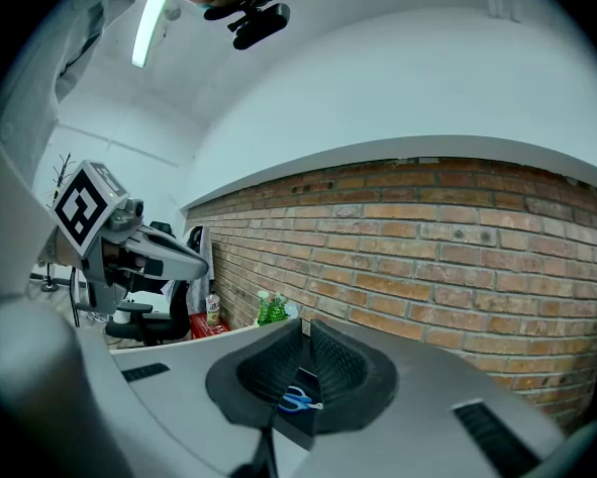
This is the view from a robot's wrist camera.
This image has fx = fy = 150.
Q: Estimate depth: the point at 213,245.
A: It's 125.1cm away.
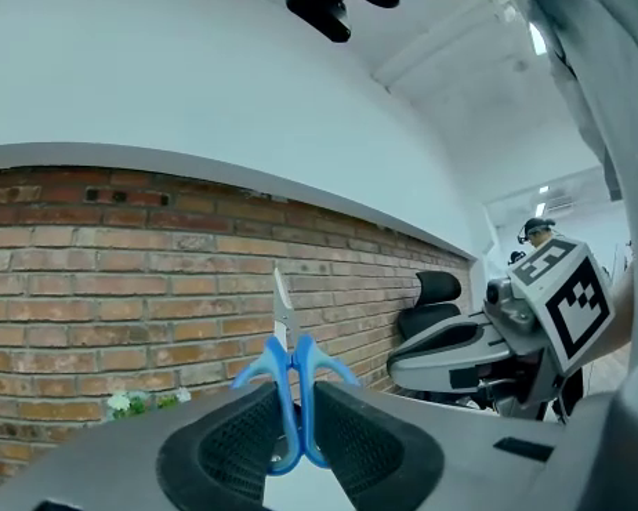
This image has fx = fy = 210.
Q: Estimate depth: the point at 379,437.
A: It's 5.8cm away.
